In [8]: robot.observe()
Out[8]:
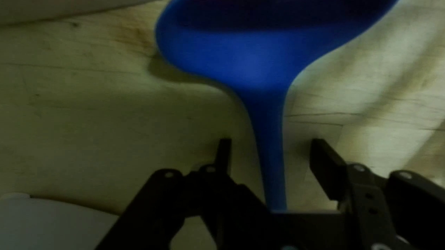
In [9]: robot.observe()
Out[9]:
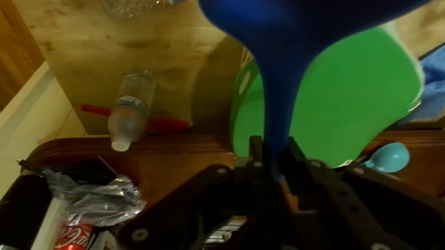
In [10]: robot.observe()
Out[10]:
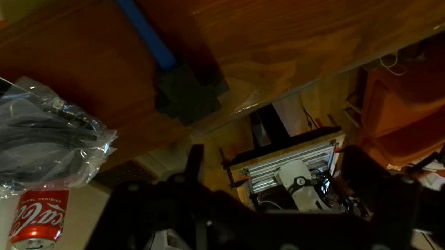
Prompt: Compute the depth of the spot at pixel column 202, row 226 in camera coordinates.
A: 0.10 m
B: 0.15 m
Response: A

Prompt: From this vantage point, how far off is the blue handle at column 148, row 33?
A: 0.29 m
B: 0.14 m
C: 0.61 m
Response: A

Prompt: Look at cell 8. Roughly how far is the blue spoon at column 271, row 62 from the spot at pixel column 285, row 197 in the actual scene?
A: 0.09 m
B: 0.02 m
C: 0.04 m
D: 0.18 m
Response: A

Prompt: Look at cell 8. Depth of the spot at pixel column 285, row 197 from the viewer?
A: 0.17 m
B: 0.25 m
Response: A

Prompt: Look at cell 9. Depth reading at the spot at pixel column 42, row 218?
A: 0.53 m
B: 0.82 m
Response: A

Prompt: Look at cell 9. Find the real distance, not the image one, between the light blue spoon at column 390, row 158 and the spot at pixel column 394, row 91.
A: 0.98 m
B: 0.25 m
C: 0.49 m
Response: B

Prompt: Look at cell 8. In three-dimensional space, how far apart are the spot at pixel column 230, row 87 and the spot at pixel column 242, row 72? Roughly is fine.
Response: 0.01 m

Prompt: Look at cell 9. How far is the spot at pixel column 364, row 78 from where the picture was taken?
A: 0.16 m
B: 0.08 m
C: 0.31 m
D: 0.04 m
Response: C

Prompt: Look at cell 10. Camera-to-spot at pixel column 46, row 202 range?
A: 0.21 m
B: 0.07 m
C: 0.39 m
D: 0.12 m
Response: C

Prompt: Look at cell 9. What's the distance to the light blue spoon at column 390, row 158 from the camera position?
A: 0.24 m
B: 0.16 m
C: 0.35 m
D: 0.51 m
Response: D

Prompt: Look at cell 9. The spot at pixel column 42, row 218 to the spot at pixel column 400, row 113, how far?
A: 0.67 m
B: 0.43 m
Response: A

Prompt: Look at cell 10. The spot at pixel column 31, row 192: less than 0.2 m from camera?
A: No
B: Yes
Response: A

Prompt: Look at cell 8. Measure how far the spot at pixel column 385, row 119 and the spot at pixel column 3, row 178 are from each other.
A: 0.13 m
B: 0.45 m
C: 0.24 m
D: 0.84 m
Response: C

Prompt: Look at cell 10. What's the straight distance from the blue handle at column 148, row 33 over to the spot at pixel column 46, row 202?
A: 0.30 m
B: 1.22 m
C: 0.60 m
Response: A

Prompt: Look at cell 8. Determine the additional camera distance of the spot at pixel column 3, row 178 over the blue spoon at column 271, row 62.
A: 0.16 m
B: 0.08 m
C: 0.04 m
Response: C

